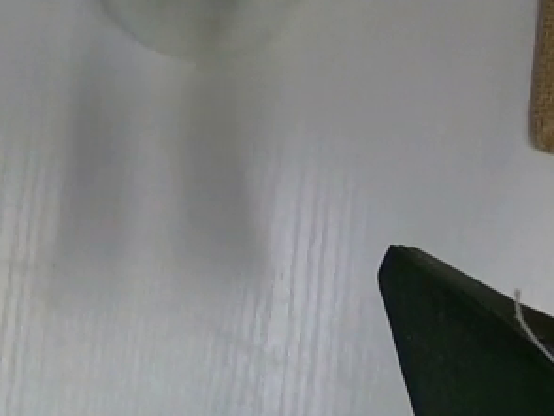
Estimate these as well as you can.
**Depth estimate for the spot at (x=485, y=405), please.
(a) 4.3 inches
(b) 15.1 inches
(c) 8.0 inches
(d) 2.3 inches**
(a)

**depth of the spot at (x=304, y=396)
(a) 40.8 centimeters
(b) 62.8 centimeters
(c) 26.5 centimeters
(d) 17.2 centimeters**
(c)

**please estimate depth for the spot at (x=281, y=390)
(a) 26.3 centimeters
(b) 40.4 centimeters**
(a)

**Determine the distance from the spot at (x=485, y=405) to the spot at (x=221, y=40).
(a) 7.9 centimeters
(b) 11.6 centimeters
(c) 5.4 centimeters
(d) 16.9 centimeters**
(d)

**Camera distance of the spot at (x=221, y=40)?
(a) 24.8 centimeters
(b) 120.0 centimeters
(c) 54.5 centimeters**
(a)

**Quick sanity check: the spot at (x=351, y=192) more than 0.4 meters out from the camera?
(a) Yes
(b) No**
(b)

